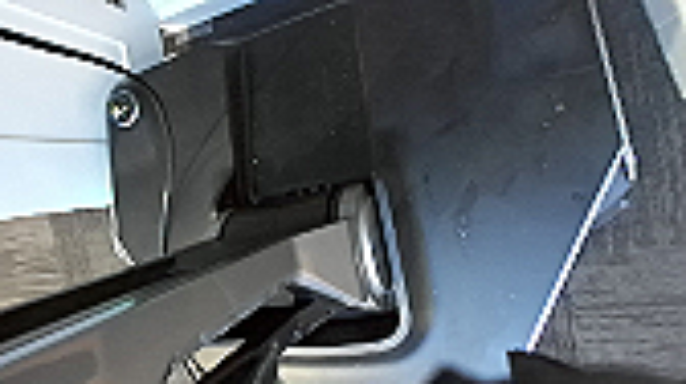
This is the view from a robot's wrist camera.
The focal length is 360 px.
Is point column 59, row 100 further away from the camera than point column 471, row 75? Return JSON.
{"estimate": true}

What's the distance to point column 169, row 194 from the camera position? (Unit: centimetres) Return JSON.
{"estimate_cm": 51.8}

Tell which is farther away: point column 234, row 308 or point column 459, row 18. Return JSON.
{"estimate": "point column 459, row 18"}

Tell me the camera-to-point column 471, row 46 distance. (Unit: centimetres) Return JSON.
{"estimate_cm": 38.2}

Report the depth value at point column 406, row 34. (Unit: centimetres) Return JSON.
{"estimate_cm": 40.8}

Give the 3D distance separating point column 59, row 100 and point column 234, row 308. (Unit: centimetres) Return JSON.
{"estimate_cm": 56.2}

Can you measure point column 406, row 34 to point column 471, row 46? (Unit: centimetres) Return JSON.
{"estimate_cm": 7.4}

